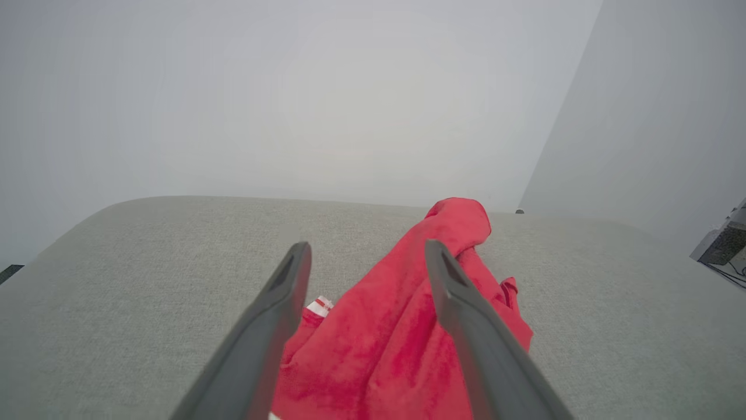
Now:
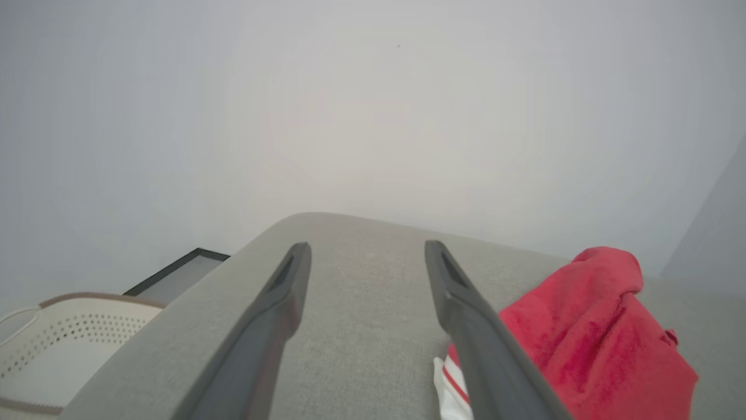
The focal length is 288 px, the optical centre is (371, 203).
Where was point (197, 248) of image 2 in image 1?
[11, 265]
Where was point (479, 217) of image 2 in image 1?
[354, 177]
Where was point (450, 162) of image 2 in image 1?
[312, 119]
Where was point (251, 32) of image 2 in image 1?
out of view
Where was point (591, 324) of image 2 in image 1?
[426, 297]
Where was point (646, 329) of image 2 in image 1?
[480, 292]
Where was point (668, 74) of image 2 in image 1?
[513, 15]
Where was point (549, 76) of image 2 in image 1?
[402, 17]
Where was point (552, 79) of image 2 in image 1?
[405, 19]
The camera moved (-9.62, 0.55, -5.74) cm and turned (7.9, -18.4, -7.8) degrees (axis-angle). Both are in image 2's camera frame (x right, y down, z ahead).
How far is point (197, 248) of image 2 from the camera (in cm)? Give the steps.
Match in image 1: (11, 265)
Lens distortion: too large to triangulate
Depth by eye ≈ 103.7 cm
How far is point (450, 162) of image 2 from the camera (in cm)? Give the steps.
Match in image 1: (312, 119)
Lens distortion: small
Corrected for the turn = (312, 119) rotated by (-7.9, 18.4, 7.8) degrees = (415, 161)
Shift in x = 415 - 450 = -35 px
Pixels from centre = 415 - 371 = 44 px
Depth = (focal length × move right - pixels from centre × move ahead) / shift = (288 × (-9.62) - 44 × (-5.74)) / (-35) = (-2770.56 - (-252.56)) / (-35) = -2518 / (-35) = 71.9 cm
